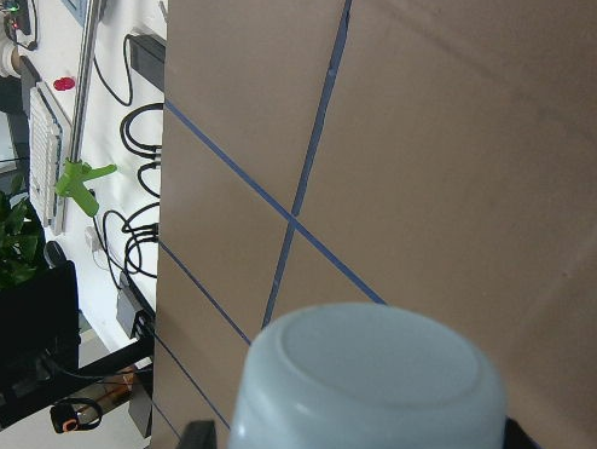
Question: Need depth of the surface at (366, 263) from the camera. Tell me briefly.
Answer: The surface at (366, 263) sits 0.513 m from the camera.

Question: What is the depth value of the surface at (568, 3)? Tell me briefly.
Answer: The depth of the surface at (568, 3) is 0.312 m.

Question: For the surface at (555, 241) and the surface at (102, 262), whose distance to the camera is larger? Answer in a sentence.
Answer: For the surface at (555, 241) versus the surface at (102, 262), the deeper object is the surface at (102, 262).

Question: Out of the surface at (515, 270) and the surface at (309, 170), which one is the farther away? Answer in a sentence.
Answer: Given the surface at (515, 270) and the surface at (309, 170), the farther one from the lens is the surface at (309, 170).

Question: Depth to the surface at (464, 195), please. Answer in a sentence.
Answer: From where the picture was taken, the surface at (464, 195) is about 0.407 m away.

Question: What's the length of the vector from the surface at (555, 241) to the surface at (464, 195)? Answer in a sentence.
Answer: The vector from the surface at (555, 241) to the surface at (464, 195) has a length of 0.071 m.

